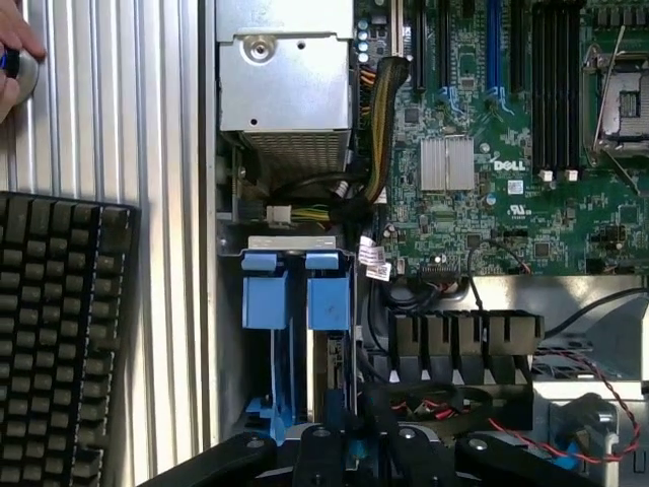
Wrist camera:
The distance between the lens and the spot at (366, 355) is 26.2cm.
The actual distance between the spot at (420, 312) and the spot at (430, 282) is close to 5.7cm.
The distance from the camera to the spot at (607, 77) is 32.0cm.
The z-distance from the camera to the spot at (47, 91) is 35.7cm.
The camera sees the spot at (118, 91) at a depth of 35.7cm.
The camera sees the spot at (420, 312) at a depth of 27.8cm.
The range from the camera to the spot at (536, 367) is 27.7cm.
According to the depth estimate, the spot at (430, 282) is 32.8cm from the camera.
